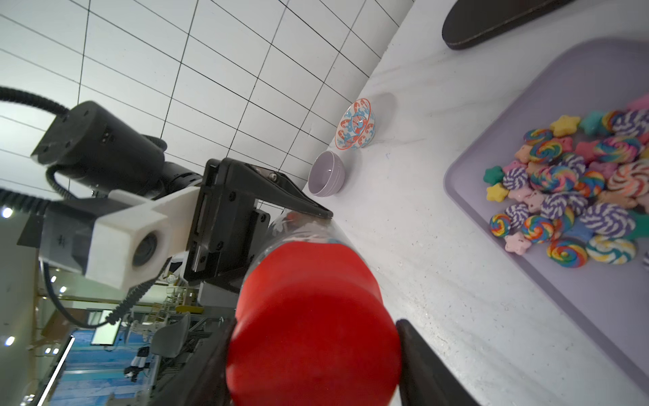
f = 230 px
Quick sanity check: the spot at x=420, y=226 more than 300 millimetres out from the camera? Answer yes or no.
Yes.
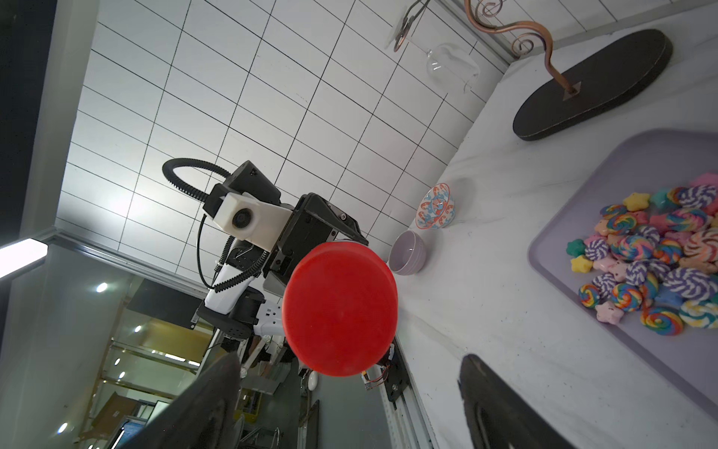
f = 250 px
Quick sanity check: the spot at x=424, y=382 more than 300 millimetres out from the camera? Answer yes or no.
Yes.
